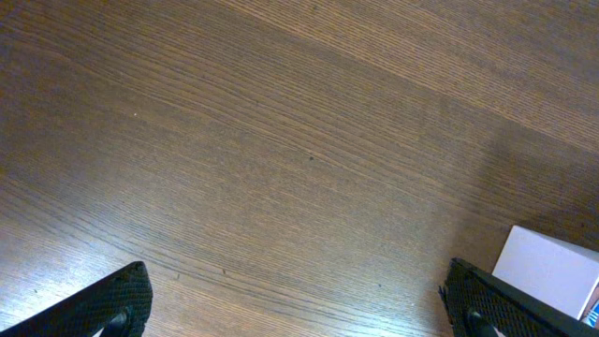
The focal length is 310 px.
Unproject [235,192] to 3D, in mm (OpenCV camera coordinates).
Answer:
(-67, 23, 308)

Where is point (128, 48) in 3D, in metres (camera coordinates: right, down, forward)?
(-0.166, -0.117, 0.290)

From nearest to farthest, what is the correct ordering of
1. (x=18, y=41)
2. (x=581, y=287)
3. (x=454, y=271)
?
(x=454, y=271) < (x=581, y=287) < (x=18, y=41)

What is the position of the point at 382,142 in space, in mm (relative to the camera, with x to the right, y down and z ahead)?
(81, -27, 304)

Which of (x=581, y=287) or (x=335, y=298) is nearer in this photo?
(x=581, y=287)

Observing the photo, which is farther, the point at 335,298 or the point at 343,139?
the point at 335,298

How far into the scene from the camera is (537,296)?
25.7 cm

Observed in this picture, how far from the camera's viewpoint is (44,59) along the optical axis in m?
0.290

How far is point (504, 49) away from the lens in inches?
11.58

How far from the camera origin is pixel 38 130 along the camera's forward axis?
0.298 m

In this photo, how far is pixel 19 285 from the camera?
317 mm

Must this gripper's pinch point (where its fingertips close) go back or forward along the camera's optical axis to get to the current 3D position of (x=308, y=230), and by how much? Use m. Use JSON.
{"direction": "forward", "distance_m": 0.219}

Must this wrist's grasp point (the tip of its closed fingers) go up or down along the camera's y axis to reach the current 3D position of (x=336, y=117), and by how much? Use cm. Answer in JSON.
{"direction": "up", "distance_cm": 8.5}

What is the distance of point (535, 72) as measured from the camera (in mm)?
297

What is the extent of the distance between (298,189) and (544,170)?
0.254 meters

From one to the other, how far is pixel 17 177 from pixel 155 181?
0.140 m

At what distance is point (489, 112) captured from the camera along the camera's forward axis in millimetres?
301

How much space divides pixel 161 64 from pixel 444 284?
1.199 feet

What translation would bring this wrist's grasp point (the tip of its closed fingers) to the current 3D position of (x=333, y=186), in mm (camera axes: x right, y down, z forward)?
(34, -16, 214)

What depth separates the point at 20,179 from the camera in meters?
0.304

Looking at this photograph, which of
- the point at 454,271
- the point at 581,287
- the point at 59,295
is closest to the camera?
the point at 454,271

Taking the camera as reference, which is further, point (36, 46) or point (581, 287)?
point (36, 46)

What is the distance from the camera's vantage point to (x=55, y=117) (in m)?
0.297

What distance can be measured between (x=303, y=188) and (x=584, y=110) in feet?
0.960

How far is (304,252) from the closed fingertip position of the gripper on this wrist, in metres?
0.228

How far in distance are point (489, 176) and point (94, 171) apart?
15.81 inches

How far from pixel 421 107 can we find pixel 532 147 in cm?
12.2
